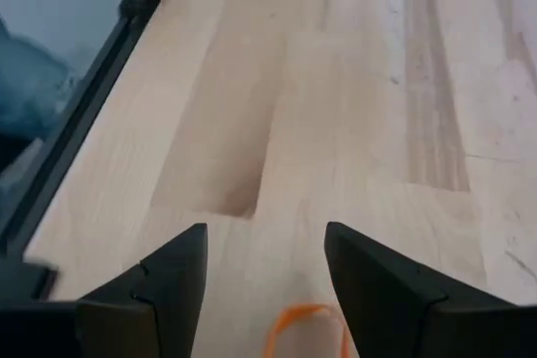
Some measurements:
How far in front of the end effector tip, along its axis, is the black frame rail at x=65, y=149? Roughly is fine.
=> 6 centimetres.
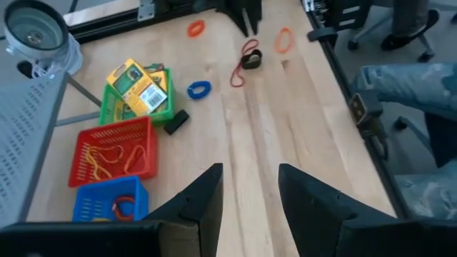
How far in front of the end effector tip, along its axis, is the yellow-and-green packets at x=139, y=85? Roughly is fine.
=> 36 centimetres.
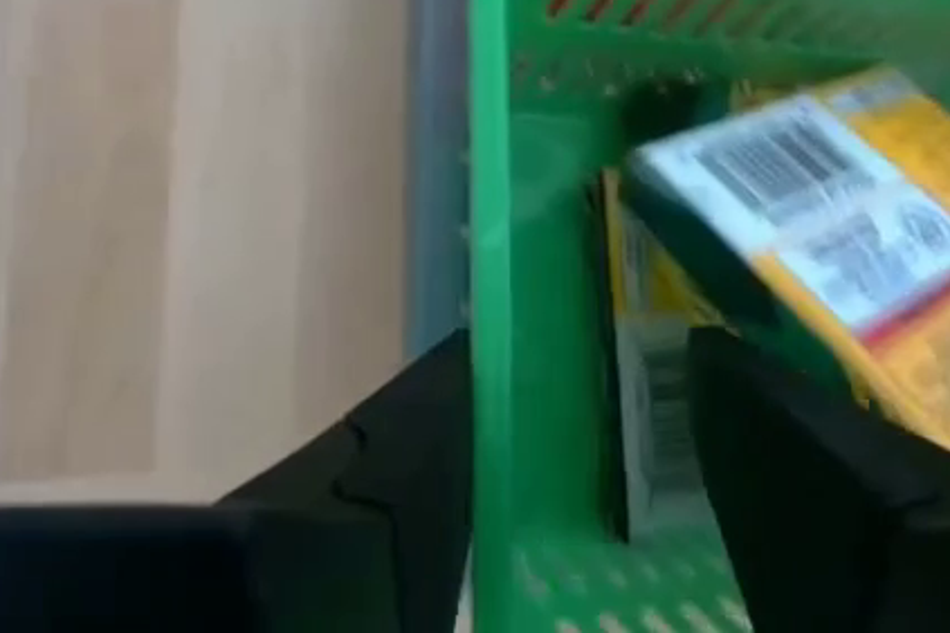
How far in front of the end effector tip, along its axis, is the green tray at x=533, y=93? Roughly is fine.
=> 8 centimetres.
